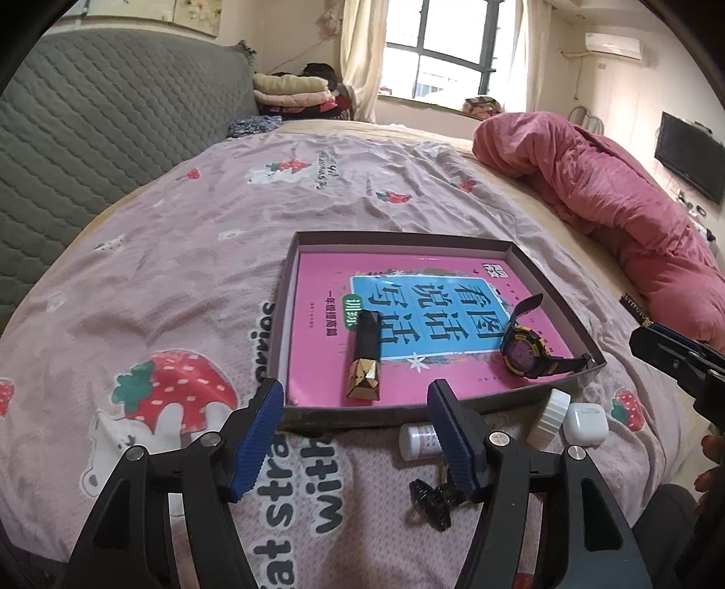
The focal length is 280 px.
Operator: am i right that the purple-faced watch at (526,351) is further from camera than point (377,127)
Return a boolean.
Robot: false
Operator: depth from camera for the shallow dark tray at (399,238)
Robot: The distance from the camera to the shallow dark tray at (399,238) is 335 mm.
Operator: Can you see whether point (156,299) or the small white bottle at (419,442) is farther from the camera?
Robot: Looking at point (156,299) and the small white bottle at (419,442), the one further back is point (156,299).
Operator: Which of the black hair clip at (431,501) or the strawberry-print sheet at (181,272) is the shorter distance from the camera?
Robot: Of the black hair clip at (431,501) and the strawberry-print sheet at (181,272), nearest the camera position is the black hair clip.
